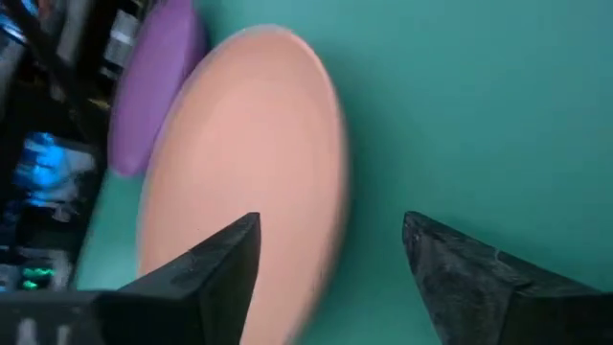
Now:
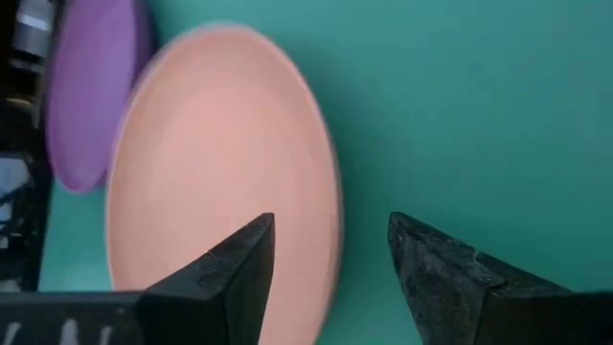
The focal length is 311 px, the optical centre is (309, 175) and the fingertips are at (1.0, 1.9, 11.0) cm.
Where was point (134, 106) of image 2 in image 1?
[179, 101]
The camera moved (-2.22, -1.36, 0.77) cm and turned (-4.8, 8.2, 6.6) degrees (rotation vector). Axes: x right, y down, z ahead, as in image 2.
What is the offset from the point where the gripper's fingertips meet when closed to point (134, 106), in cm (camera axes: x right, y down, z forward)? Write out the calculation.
Same point in image 1: (179, 101)
Lens distortion: small
Without the rotation = (179, 101) rotated by (4.8, -8.2, -6.6) degrees = (109, 86)
Disparity in x = 109 - 134 = -25 px
Pixels from centre = 109 - 309 = -200 px
Depth = (focal length * move right - pixels from centre * move ahead) / disparity = (311 * (-2.22) - (-200) * 0.77) / (-25) = (-690.42 - (-154)) / (-25) = -536.42 / (-25) = 21.5 cm
Right of the camera = (x - centre x) * depth / focal length = (134 - 309) * 21.5 / 311 = -12.1 cm
Down from the camera = (y - centre y) * depth / focal length = (106 - 175) * 21.5 / 311 = -4.8 cm
Offset = (right, down, depth) - fingertips = (-12.1, -4.8, 21.5) - (1.0, 1.9, 11.0) = (-13.1, -6.7, 10.5) cm
Is that point where the fingertips would close? no
